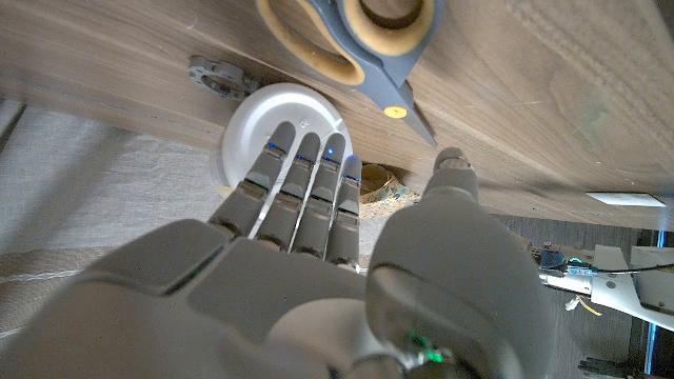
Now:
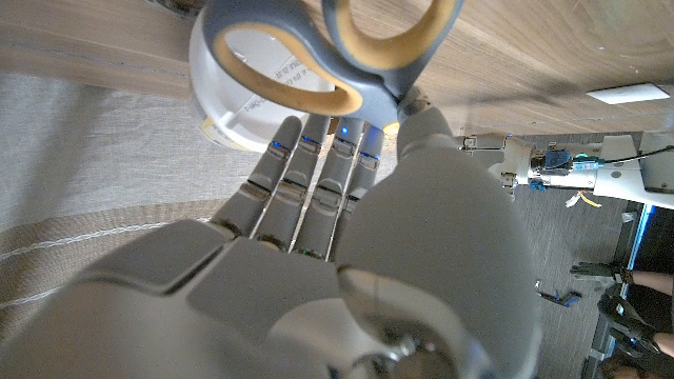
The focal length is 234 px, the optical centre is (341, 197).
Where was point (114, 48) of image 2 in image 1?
[152, 106]
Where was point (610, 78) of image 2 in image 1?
[607, 185]
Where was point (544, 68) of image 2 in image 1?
[546, 170]
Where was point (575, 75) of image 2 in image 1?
[574, 178]
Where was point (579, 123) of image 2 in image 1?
[578, 215]
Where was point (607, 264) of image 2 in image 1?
[618, 364]
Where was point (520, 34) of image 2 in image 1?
[524, 143]
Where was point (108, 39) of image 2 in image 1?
[150, 100]
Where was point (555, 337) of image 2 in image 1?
out of view
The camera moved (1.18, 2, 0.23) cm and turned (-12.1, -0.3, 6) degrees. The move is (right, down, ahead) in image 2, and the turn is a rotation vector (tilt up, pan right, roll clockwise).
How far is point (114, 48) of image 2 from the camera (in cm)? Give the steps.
Match in image 1: (152, 106)
Lens distortion: small, but non-square pixels can throw off triangulation
Depth ≈ 30.5 cm
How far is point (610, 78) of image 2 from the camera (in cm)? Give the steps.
Match in image 1: (607, 185)
Lens distortion: small, but non-square pixels can throw off triangulation
Depth ≈ 27.7 cm
